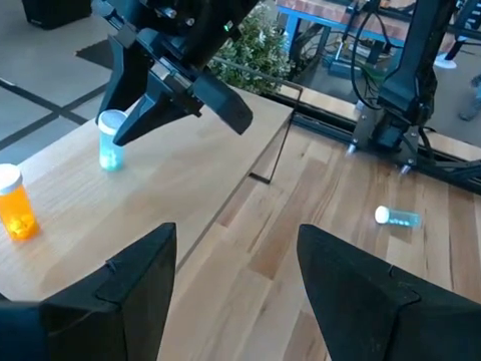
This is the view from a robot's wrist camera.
**For alignment with the pale green medicine bottle, would you move the gripper left or right? Format: JSON**
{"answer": "left"}

**What's the distance from my viewpoint to the pale green medicine bottle? [centimeters] Format: JSON**
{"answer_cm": 31.4}

